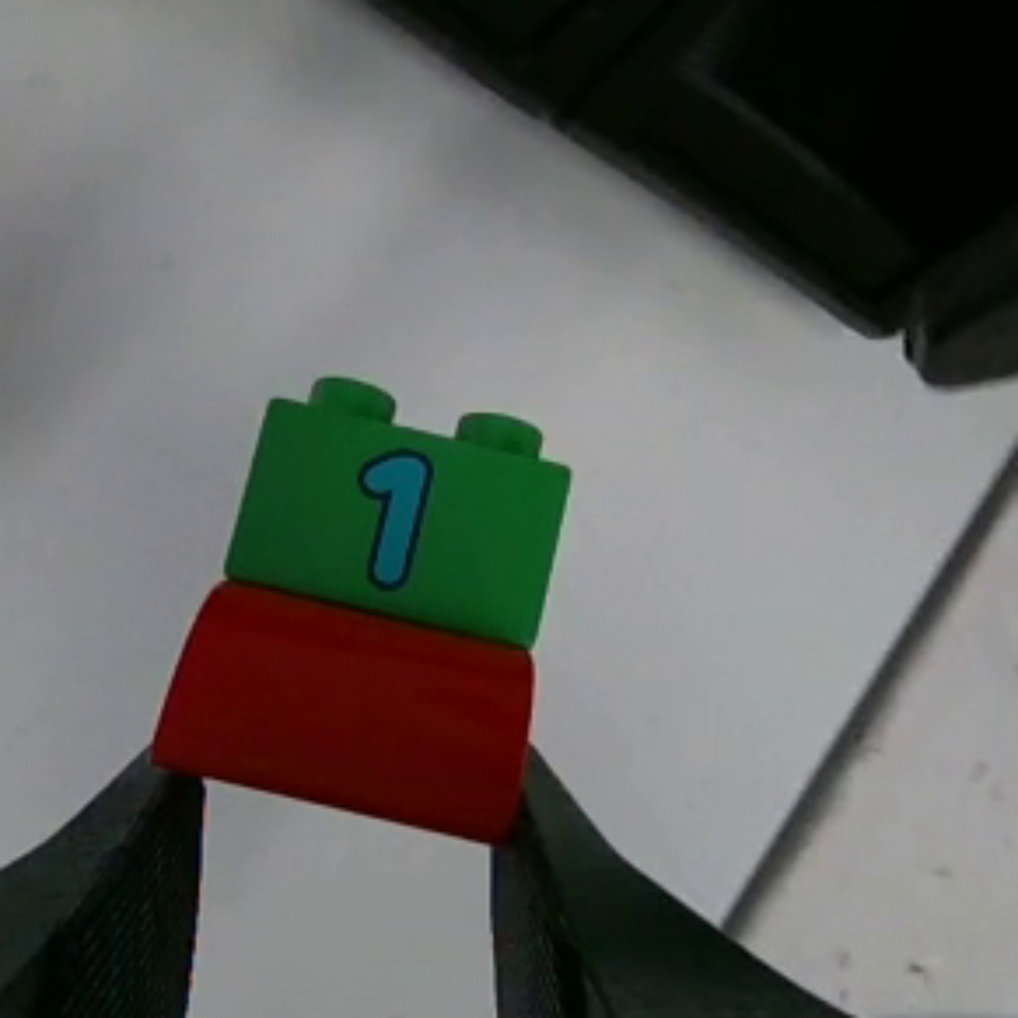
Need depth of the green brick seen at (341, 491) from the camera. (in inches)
From the lens, the green brick seen at (341, 491) is about 5.3 inches away.
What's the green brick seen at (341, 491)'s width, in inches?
The span of the green brick seen at (341, 491) from edge to edge is 0.7 inches.
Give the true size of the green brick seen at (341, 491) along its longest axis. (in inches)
The maximum extent of the green brick seen at (341, 491) is roughly 1.2 inches.
